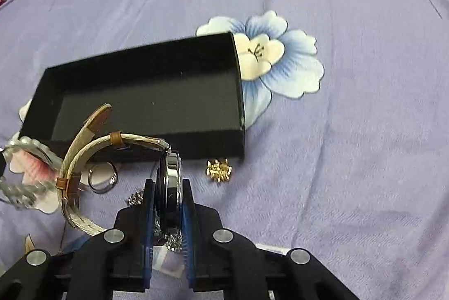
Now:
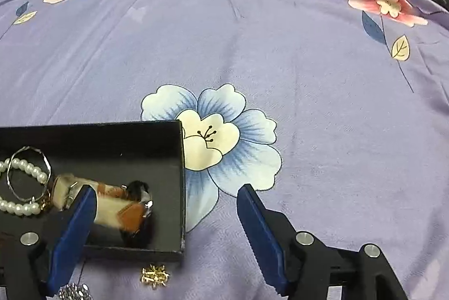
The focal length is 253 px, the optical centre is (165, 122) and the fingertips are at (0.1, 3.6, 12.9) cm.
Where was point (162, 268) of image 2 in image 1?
[225, 161]
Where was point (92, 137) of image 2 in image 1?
[155, 57]
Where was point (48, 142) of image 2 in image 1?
[114, 72]
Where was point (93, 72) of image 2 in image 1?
[148, 14]
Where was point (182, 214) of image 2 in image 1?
[240, 105]
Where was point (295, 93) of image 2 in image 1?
[331, 17]
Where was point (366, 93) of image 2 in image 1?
[396, 17]
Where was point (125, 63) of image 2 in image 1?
[176, 4]
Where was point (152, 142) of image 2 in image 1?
[207, 52]
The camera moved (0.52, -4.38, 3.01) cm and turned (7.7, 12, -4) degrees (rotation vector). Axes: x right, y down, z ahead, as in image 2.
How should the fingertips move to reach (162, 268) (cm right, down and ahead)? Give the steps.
In image 1: (225, 161)
Lens distortion: too large to triangulate
Estimated depth ≈ 15.3 cm
Right of the camera ≈ -0.2 cm
Down from the camera ≈ 10.0 cm
Offset = (right, down, depth) - fingertips = (-0.2, 10.0, 15.3) - (0.1, 3.6, 12.9) = (-0.3, 6.4, 2.4) cm
If I closed now, would that point be between the fingertips? no
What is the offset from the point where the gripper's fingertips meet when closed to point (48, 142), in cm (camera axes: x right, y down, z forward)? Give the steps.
In image 1: (114, 72)
Lens distortion: too large to triangulate
Estimated depth ≈ 20.6 cm
Right of the camera ≈ -10.3 cm
Down from the camera ≈ 1.8 cm
Offset = (right, down, depth) - fingertips = (-10.3, 1.8, 20.6) - (0.1, 3.6, 12.9) = (-10.4, -1.8, 7.7) cm
If I closed now, would that point be between the fingertips? no
